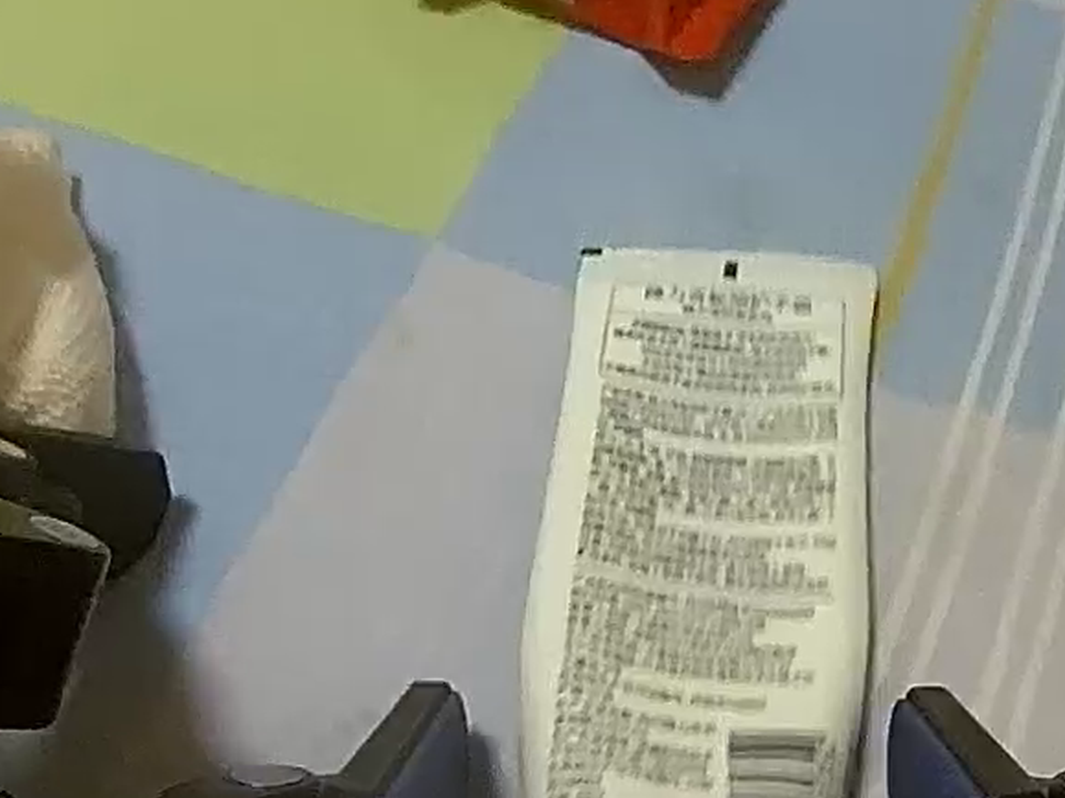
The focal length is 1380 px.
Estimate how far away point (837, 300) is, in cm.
20.0
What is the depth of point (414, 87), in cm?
23.6
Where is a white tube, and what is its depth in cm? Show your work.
Pixel: (699, 591)
Edge pixels: (520, 667), (868, 680)
Size in pixels = √((868 - 520)² + (680 - 667)²) = 348 px
Actual size ≈ 4.2 cm
Depth = focal length × actual size / size in pixels = 1380 × 4.2 / 348 = 16.7 cm
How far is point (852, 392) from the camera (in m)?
0.190
